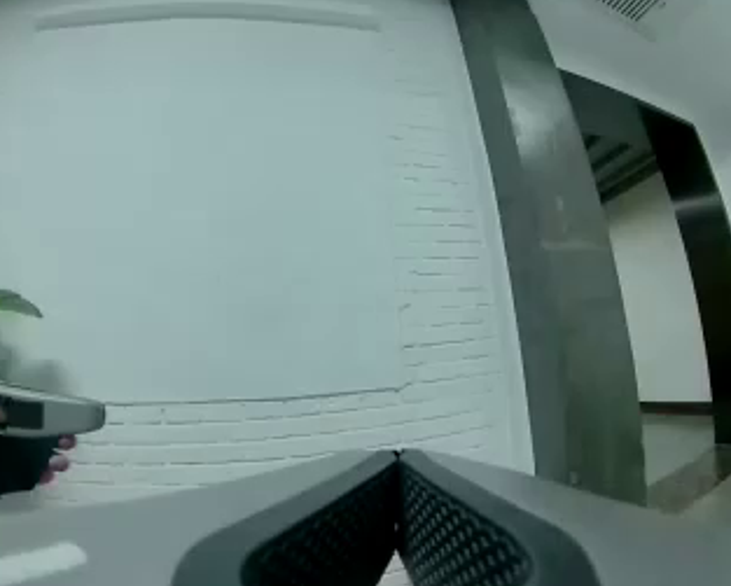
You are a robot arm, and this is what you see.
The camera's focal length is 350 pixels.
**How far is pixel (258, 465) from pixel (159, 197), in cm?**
Estimated: 93.6 centimetres.

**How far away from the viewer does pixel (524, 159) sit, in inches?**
Roughly 46.1 inches.

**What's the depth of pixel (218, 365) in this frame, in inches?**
I'd say 41.4 inches.

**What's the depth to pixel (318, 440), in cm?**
I'd say 106.2 centimetres.

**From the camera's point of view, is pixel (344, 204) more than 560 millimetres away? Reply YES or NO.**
YES

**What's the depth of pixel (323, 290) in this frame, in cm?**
Maybe 116.1 centimetres.

